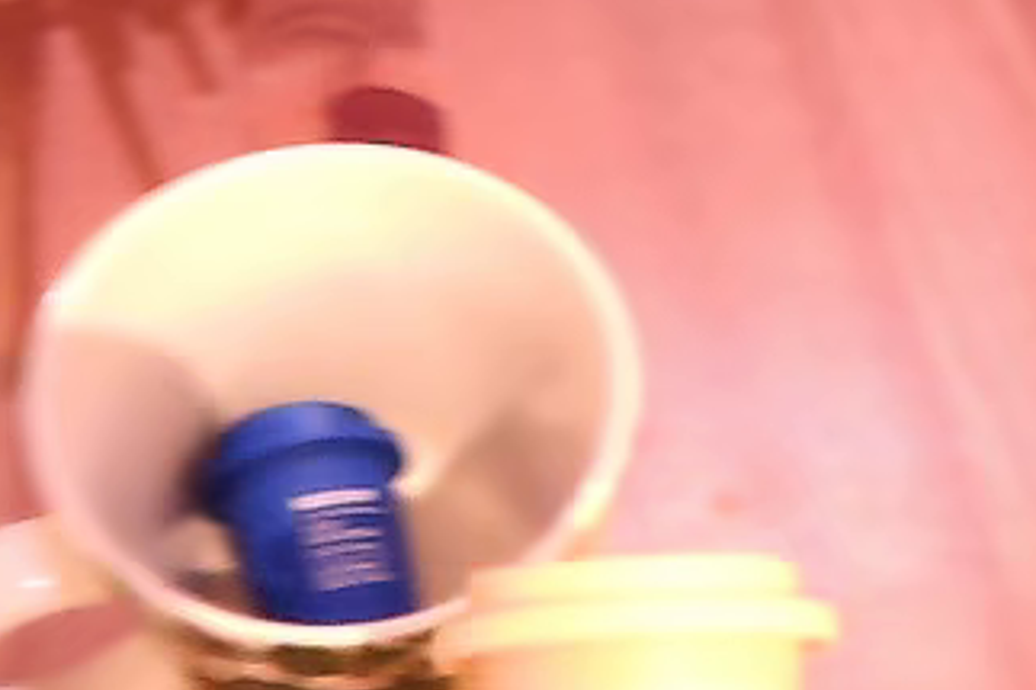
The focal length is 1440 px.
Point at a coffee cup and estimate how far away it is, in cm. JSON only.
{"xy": [161, 431], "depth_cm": 22.7}
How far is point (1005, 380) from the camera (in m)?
0.302
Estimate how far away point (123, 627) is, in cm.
26.2
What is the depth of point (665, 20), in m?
0.350
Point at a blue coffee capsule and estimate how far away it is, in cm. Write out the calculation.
Pixel: (309, 511)
Endpoints: (224, 527), (402, 503)
Apparent span = √((402 − 224)² + (527 − 503)²) = 180 px
Physical span ≈ 2.9 cm
Depth = focal length × physical span / apparent span = 1440 × 2.9 / 180 = 23.2 cm
